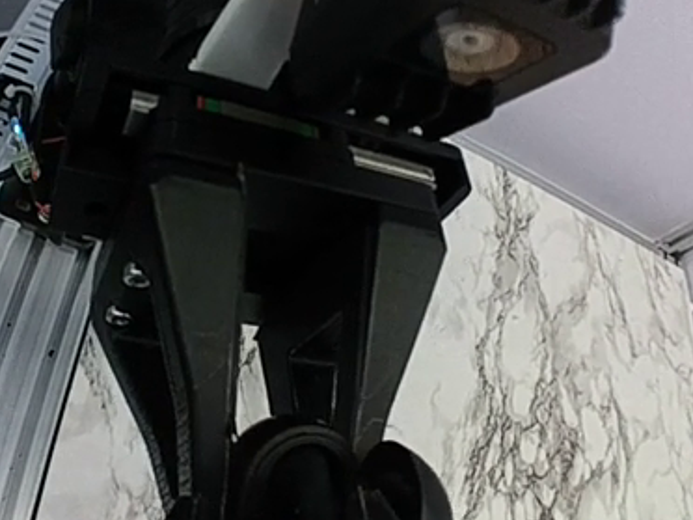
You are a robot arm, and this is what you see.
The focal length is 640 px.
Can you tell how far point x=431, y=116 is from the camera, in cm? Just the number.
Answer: 10.8
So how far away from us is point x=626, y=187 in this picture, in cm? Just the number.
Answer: 77.6
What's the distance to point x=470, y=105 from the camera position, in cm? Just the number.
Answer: 10.8
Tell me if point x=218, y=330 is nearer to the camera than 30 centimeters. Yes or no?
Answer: yes
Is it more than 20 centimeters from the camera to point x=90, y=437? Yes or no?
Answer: yes
